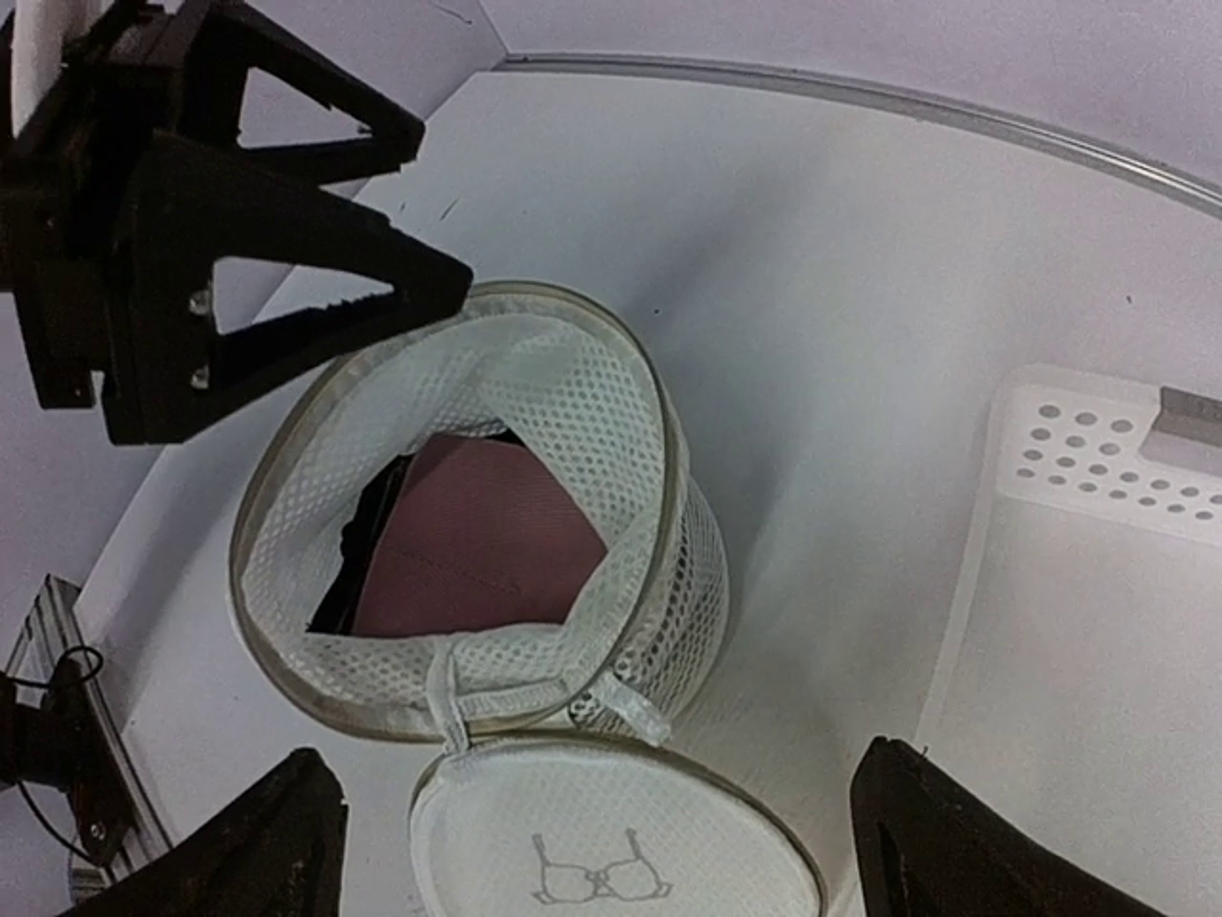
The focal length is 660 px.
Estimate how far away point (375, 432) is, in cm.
24.3
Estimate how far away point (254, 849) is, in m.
0.07
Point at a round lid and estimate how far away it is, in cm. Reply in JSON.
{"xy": [548, 826], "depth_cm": 21.0}
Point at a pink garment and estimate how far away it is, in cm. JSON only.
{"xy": [485, 545], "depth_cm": 25.6}
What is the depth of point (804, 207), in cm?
36.9
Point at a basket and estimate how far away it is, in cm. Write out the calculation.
Location: (531, 362)
Endpoints: (478, 735), (481, 288)
Apparent size = √((481 - 478)² + (735 - 288)²) = 447 px
Physical size ≈ 15.7 cm
Distance = focal length × physical size / apparent size = 660 × 15.7 / 447 = 23.2 cm
